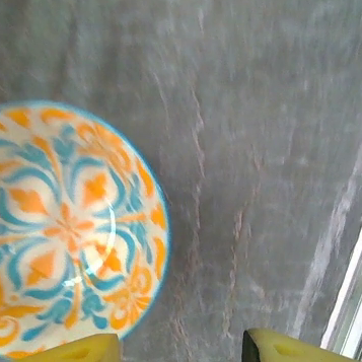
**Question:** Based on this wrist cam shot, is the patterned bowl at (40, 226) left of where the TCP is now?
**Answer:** Yes

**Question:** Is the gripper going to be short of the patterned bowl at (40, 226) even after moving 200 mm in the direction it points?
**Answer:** No

